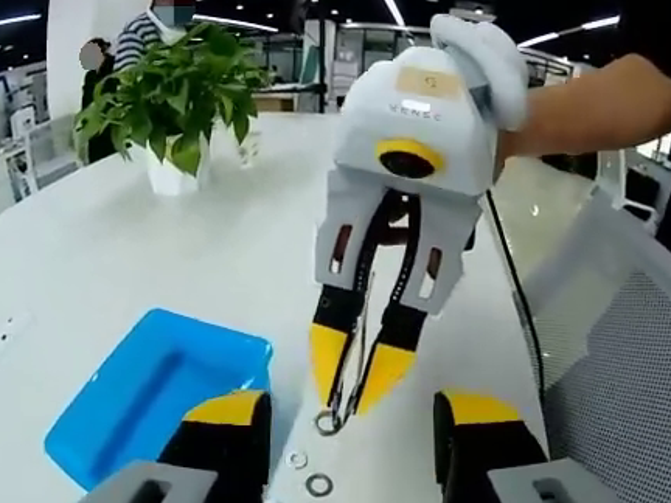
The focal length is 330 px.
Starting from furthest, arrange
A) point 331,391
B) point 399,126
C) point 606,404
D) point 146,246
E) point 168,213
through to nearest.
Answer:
point 168,213 > point 146,246 > point 606,404 > point 331,391 > point 399,126

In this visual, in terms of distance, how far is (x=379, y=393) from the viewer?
162 mm

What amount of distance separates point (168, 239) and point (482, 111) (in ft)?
1.548

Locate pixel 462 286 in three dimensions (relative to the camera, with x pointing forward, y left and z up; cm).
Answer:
(39.2, -16.0, -4.5)

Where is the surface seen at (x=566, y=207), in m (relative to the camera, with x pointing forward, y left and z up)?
(2.994, -2.572, 0.490)

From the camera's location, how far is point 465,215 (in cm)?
16.1

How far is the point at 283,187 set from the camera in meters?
0.663

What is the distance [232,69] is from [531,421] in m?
0.663

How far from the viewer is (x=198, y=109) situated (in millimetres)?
497

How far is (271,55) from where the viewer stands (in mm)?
4909

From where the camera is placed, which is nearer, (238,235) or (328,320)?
(328,320)

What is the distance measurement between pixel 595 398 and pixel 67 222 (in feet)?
2.830

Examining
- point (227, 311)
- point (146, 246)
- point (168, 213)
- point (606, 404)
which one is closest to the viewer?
point (606, 404)

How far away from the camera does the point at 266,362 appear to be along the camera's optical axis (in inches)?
9.02

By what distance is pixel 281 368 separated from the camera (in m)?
0.278

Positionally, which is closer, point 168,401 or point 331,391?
point 331,391

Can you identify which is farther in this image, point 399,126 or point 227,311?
point 227,311

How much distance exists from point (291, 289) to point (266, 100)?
225.0cm

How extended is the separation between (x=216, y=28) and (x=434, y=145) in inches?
23.11

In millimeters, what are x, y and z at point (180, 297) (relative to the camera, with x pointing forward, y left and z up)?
(352, 181, -54)

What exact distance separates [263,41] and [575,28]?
534.8 cm

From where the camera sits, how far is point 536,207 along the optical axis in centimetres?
292.7

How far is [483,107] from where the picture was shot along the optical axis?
0.394ft
